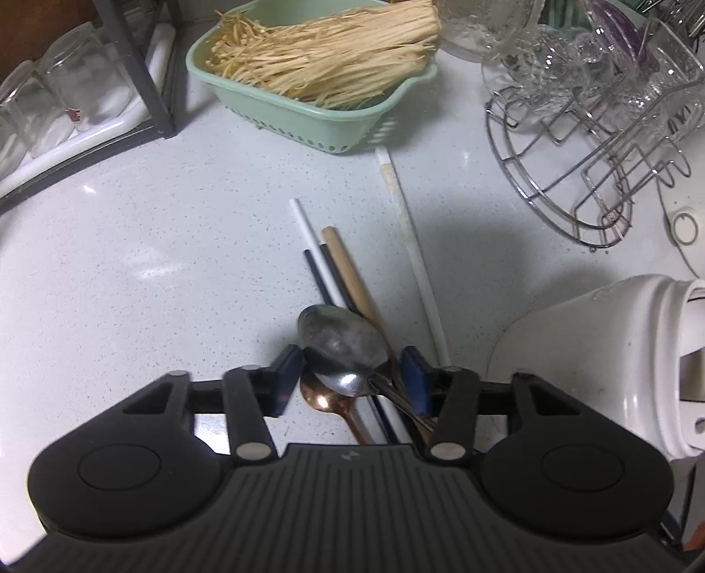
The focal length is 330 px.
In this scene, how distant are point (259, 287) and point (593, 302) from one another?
167mm

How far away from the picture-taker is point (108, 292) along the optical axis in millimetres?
170

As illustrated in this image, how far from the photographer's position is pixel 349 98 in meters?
0.17

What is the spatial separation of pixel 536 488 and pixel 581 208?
25.2cm

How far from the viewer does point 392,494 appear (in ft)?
0.16

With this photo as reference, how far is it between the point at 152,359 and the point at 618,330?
0.22 m

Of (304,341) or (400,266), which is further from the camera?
(400,266)

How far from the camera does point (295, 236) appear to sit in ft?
0.63

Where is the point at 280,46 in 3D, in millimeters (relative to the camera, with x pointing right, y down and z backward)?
(-43, -140, -161)

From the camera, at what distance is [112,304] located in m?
0.17

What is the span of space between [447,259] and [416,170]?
6.5 cm

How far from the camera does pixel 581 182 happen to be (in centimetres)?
22.7

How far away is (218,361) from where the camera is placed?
0.17 metres

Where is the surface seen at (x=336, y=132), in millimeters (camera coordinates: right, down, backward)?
(-8, -79, -169)

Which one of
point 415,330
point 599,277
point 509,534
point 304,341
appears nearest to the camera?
point 509,534

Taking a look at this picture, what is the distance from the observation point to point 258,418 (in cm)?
7.0

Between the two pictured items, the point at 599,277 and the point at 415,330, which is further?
the point at 599,277

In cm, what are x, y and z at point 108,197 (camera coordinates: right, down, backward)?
(-17.7, -5.8, -18.7)

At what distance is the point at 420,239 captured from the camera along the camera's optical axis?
0.20 m

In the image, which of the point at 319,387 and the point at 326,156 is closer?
the point at 319,387

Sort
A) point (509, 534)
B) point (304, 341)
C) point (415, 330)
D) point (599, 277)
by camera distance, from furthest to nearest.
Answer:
point (599, 277) → point (415, 330) → point (304, 341) → point (509, 534)

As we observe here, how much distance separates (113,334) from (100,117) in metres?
0.18

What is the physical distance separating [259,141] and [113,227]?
11.9 centimetres
